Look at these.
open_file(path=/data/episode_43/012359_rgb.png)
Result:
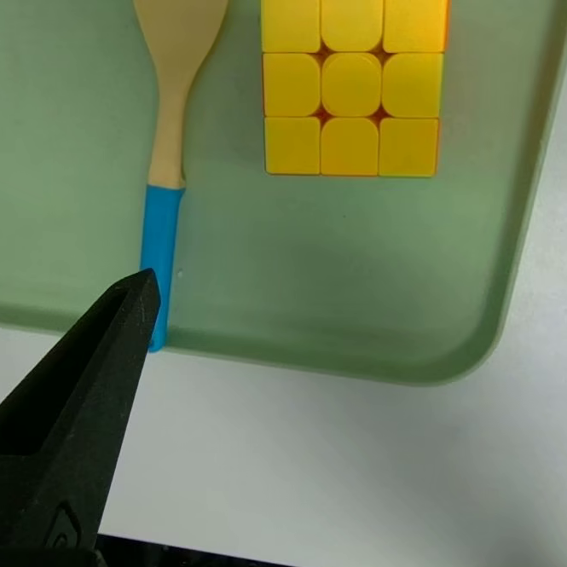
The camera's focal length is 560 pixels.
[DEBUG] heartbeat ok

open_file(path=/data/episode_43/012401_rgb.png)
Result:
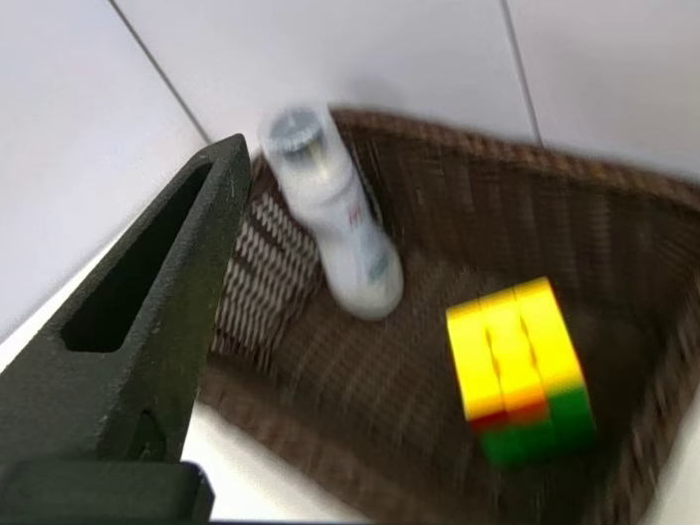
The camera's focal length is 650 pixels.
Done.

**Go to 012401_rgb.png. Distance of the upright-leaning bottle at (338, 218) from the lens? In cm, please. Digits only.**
36.3

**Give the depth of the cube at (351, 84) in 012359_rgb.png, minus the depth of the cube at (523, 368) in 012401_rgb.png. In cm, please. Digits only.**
-12.6

